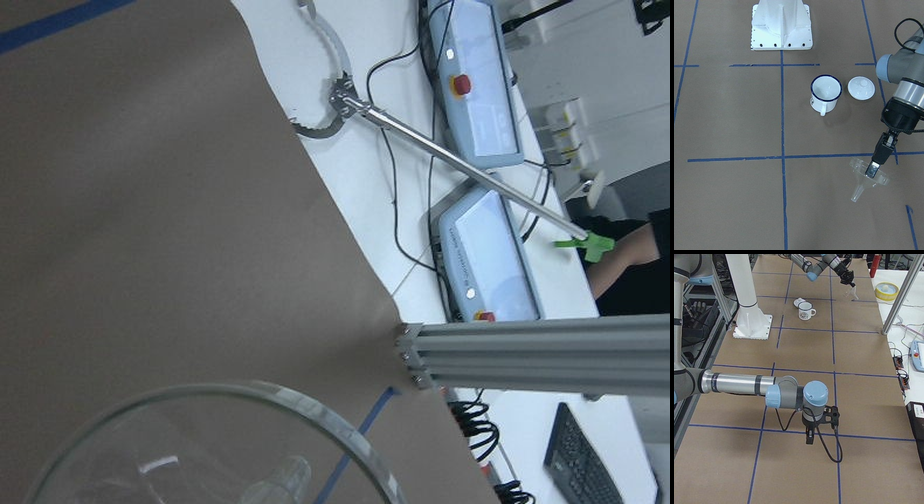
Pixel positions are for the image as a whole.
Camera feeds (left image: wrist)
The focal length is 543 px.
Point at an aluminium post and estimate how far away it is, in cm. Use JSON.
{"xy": [584, 351], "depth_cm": 43.0}
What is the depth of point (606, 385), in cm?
43.3
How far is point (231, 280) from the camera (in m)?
0.411
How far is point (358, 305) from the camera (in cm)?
51.2
